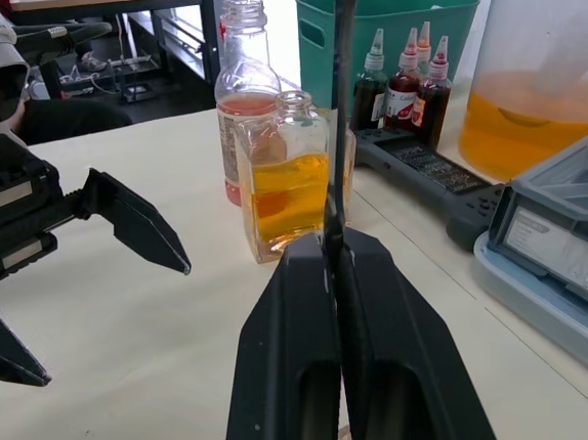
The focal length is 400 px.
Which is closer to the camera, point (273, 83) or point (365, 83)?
point (273, 83)

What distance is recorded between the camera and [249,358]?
6.3cm

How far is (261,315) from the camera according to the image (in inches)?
2.71

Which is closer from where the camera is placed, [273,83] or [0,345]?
[0,345]

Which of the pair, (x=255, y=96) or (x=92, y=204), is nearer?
(x=92, y=204)

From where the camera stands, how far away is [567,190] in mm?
293

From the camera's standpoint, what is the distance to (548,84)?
1.293 ft

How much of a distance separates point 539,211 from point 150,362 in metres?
0.299

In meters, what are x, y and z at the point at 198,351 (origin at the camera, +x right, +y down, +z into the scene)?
(-0.069, 0.096, 0.292)

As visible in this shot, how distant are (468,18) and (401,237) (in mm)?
368

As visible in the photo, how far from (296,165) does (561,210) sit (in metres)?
0.191

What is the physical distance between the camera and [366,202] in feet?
1.440

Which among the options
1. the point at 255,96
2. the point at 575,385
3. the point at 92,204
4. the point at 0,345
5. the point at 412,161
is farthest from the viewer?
the point at 412,161

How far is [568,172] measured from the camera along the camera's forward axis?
0.312 m

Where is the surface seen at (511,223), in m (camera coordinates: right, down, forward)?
(0.168, 0.003, 0.310)

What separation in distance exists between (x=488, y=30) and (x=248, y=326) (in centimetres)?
47.7

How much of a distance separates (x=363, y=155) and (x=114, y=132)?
34.8 centimetres

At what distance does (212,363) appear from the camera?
11.21 inches

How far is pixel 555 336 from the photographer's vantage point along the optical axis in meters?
0.286

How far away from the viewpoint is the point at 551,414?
26.1 cm

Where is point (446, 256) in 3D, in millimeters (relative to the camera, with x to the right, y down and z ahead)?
(141, 34, 375)

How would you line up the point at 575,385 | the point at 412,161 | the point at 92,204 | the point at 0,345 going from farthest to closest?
the point at 412,161
the point at 575,385
the point at 92,204
the point at 0,345
